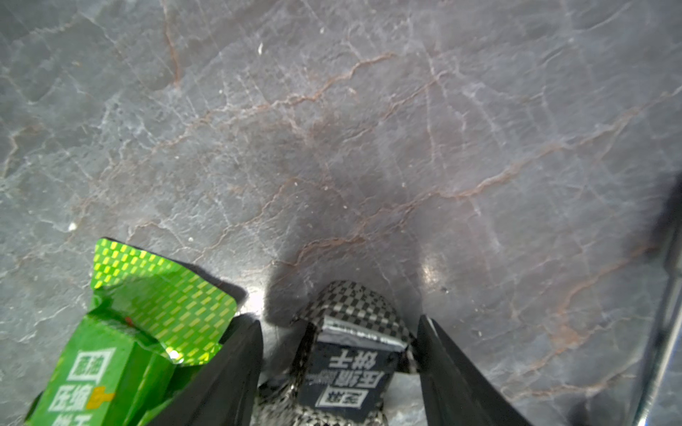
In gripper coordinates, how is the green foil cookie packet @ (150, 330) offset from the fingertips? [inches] left by 3 in, up by 0 in, back by 0 in
